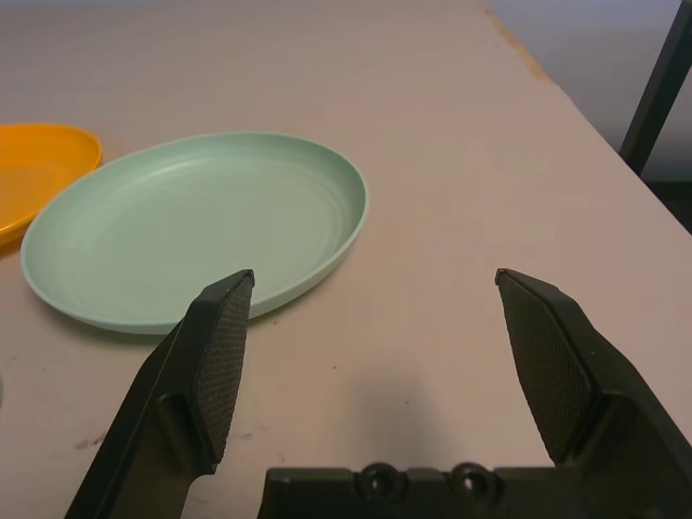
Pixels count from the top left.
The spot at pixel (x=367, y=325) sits 20.7 centimetres from the camera.
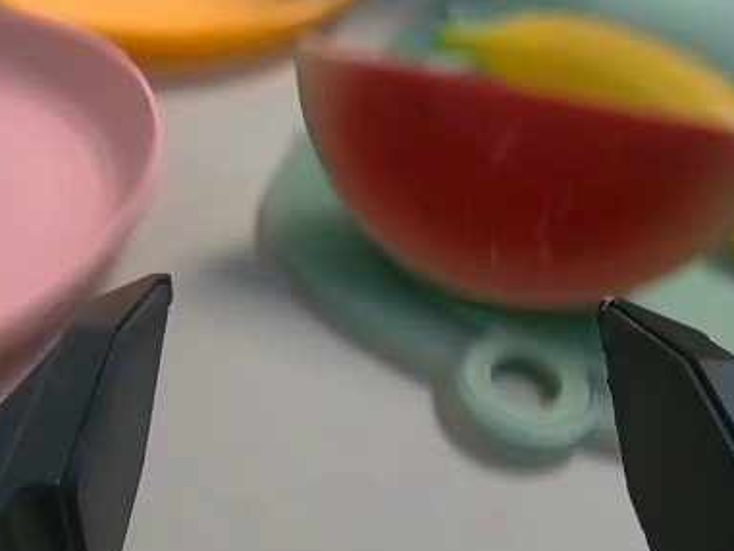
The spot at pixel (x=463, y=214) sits 21.6 centimetres from the camera.
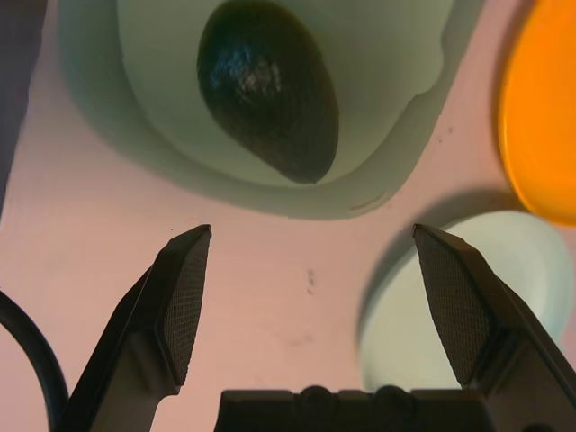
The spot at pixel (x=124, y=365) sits 7.3 centimetres from the camera.
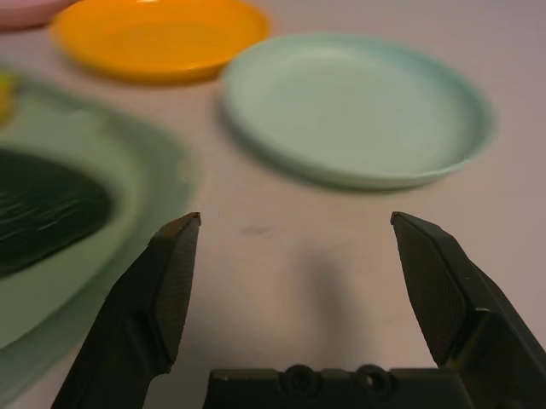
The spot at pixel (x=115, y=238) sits 17.3 centimetres from the camera.
